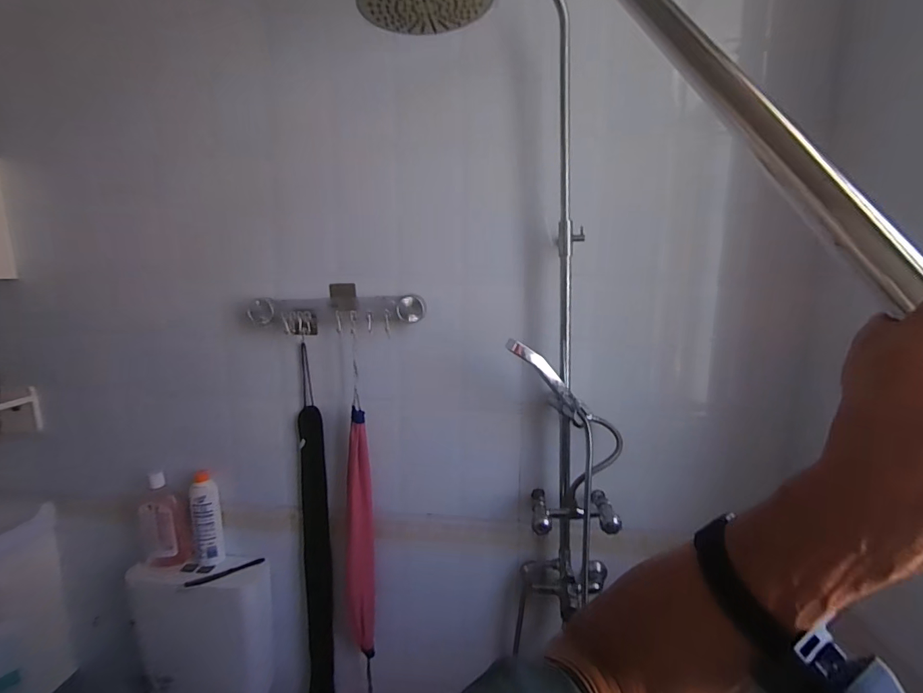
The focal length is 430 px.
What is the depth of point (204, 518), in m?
1.08
